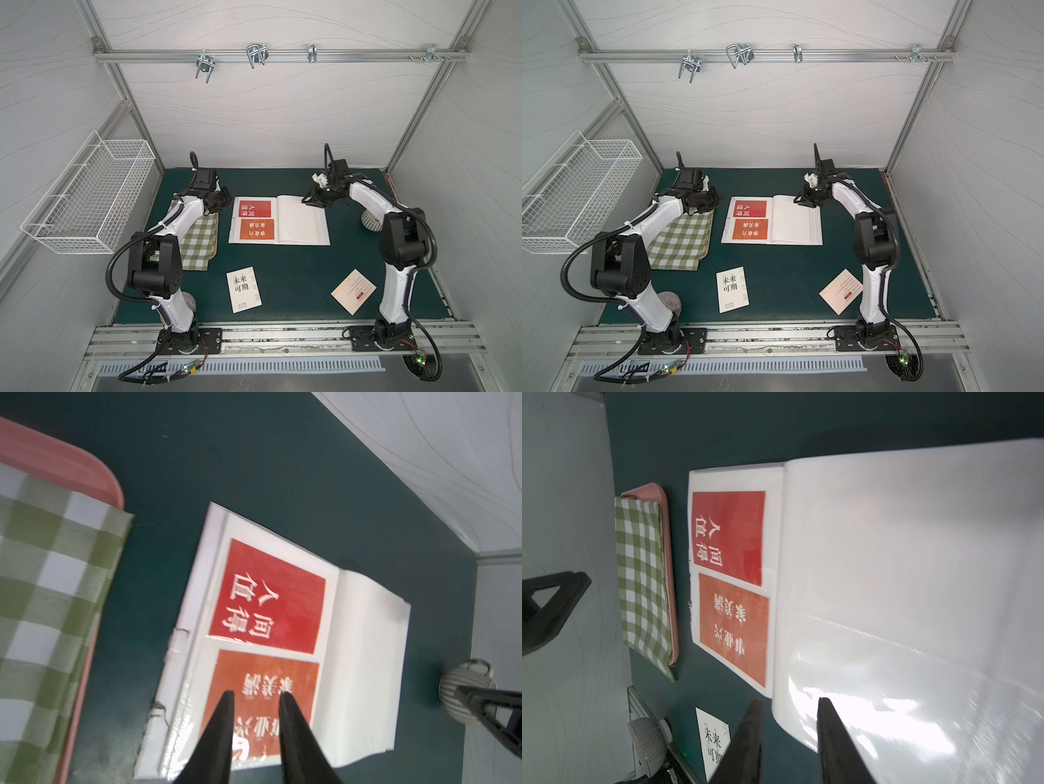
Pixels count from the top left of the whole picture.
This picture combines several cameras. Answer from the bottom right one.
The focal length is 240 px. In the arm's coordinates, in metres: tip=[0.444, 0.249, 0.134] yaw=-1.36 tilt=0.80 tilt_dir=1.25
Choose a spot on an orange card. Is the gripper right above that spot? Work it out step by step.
Orange card: pixel (732, 627)
Spot straight below the gripper: (876, 644)
Error right in the picture ~ -0.186 m
Error up in the picture ~ -0.026 m (measured parallel to the ground, though from here the point appears above the landing spot)
Picture right, in the arm's axes = (cos(yaw), sin(yaw)) = (cos(-1.36), sin(-1.36)) = (0.209, -0.978)
Picture up, in the arm's axes = (-sin(yaw), cos(yaw)) = (0.978, 0.209)
Move = error right * picture right + error up * picture up = -0.186 * (0.209, -0.978) + (-0.026) * (0.978, 0.209) = (-0.064, 0.176) m
Target = tip + move = (0.444, 0.249) + (-0.064, 0.176) = (0.380, 0.425) m
Length of the move = sqrt((-0.064)**2 + 0.176**2) = 0.187 m
Lined up (within 0.02 m)? 0.187 >= 0.02, so no
